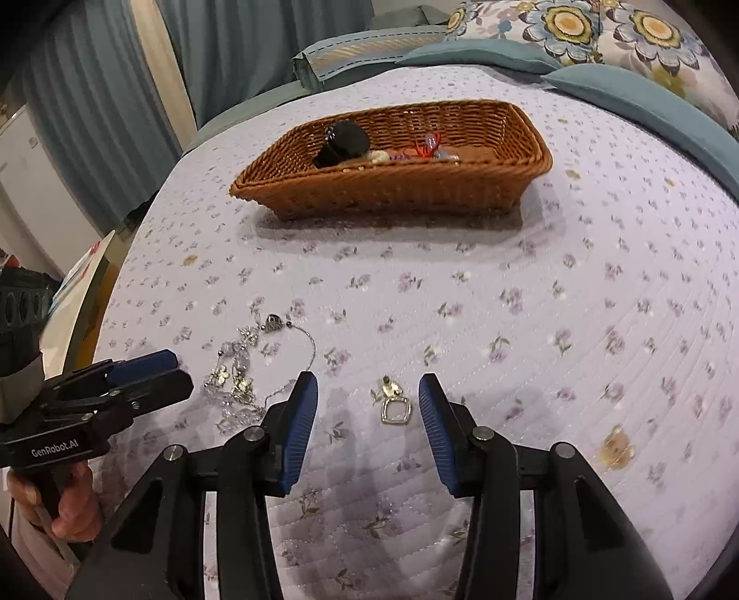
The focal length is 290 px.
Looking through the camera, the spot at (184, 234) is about 32 cm away.
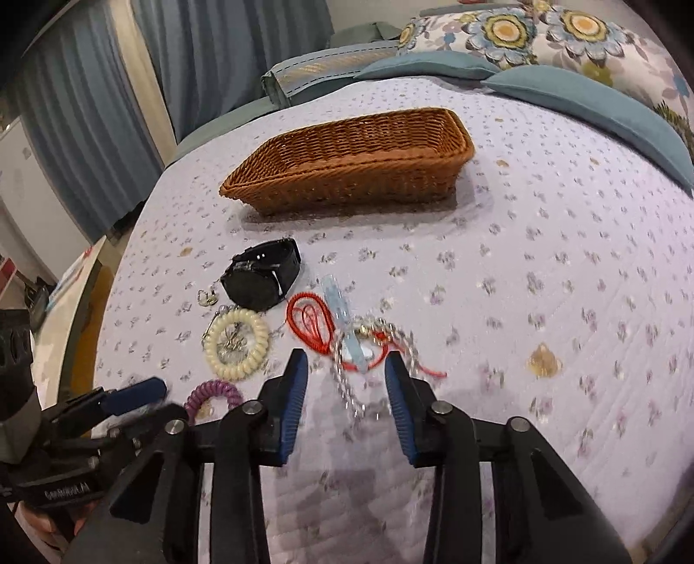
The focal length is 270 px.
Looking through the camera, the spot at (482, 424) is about 7 cm away.
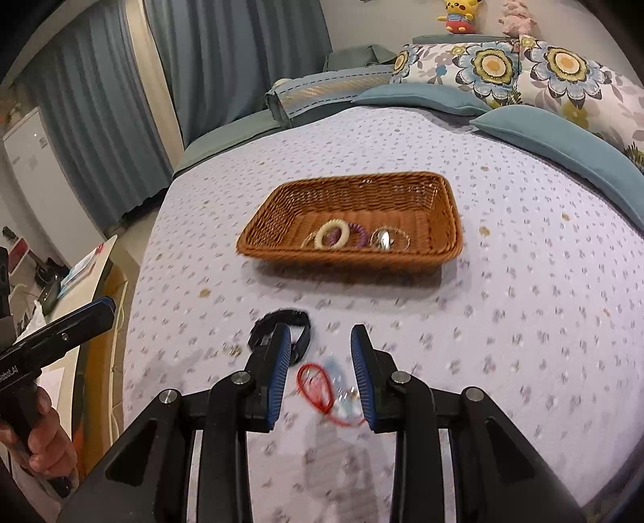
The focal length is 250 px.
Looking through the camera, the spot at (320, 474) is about 15 cm away.
